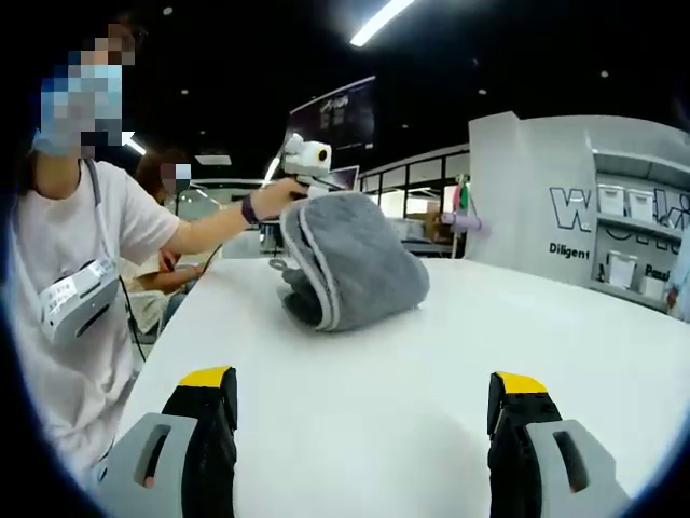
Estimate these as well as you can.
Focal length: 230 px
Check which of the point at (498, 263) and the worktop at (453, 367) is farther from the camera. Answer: point at (498, 263)
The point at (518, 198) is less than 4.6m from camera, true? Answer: yes
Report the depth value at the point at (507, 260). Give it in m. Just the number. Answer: 2.258
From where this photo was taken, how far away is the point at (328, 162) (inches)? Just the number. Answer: 15.2
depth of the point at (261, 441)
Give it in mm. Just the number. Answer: 90
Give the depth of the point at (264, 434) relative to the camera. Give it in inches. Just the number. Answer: 3.8
